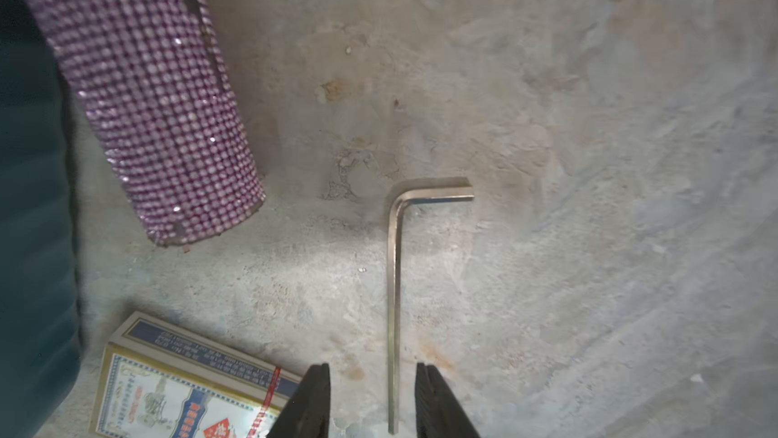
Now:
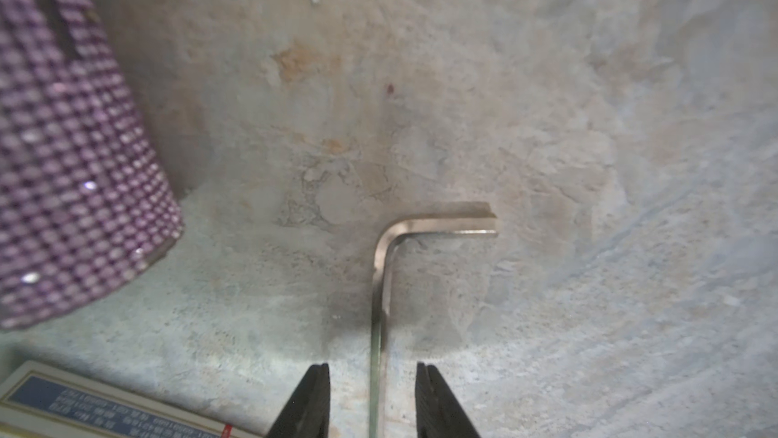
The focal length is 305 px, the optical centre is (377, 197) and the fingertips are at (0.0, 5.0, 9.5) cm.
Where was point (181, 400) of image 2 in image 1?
[243, 345]
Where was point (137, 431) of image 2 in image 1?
[214, 363]
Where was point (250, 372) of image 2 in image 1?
[296, 319]
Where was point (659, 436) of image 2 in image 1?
[626, 374]
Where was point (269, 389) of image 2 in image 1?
[310, 333]
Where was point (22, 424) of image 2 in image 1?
[139, 350]
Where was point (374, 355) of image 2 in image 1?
[390, 301]
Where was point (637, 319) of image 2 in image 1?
[588, 266]
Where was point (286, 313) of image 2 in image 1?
[325, 268]
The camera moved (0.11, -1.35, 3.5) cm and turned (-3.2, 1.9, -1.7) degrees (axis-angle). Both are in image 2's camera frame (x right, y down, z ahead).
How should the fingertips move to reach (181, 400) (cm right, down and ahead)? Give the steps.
Same point in image 1: (243, 345)
Lens distortion: small
Corrected for the turn = (243, 345) rotated by (3.2, -1.9, 1.7) degrees = (230, 322)
Disparity in y = 322 - 400 = -78 px
Pixels from centre = 322 - 197 = 125 px
Depth = (focal length × move down - pixels from centre × move ahead) / disparity = (305 × (-1.35) - 125 × 3.5) / (-78) = (-411.75 - 437.5) / (-78) = -849.25 / (-78) = 10.9 cm
Right of the camera ≈ -7.0 cm
Down from the camera ≈ 6.8 cm
Offset = (right, down, depth) - fingertips = (-7.0, 6.8, 10.9) - (0.0, 5.0, 9.5) = (-7.0, 1.8, 1.4) cm
Would closing now pinch that exact spot? no
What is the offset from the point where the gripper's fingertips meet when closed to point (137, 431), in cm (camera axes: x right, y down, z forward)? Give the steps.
Same point in image 1: (214, 363)
Lens distortion: small
Corrected for the turn = (214, 363) rotated by (3.2, -1.9, 1.7) degrees = (201, 339)
Disparity in y = 339 - 431 = -92 px
Pixels from centre = 339 - 197 = 142 px
Depth = (focal length × move down - pixels from centre × move ahead) / disparity = (305 × (-1.35) - 142 × 3.5) / (-92) = (-411.75 - 497) / (-92) = -908.75 / (-92) = 9.9 cm
Right of the camera ≈ -7.8 cm
Down from the camera ≈ 7.1 cm
Offset = (right, down, depth) - fingertips = (-7.8, 7.1, 9.9) - (0.0, 5.0, 9.5) = (-7.8, 2.1, 0.4) cm
Would closing now pinch that exact spot? no
